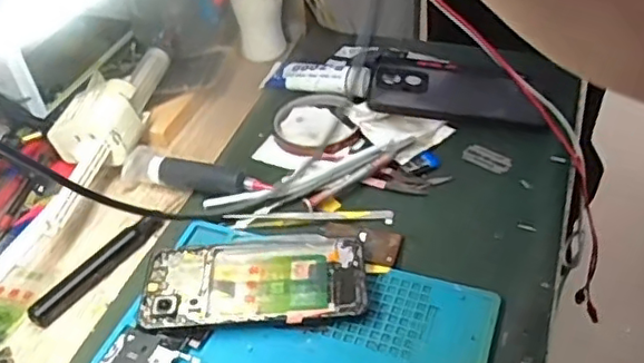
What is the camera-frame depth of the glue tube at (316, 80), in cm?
66.0
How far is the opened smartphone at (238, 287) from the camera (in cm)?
47.9
